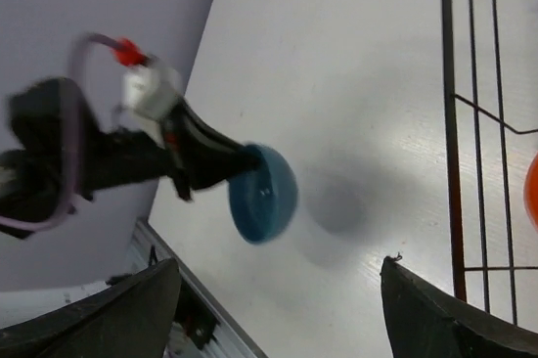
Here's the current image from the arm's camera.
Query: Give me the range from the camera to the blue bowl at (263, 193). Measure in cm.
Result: 48.2 centimetres.
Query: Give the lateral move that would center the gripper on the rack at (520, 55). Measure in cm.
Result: Right by 22.0 centimetres.
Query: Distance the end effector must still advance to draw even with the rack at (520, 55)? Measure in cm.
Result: 27.2 centimetres.
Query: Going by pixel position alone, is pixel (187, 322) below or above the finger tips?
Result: Below.
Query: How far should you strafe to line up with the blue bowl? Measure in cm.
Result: Left by 3.2 centimetres.
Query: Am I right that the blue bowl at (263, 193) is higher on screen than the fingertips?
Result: Yes.
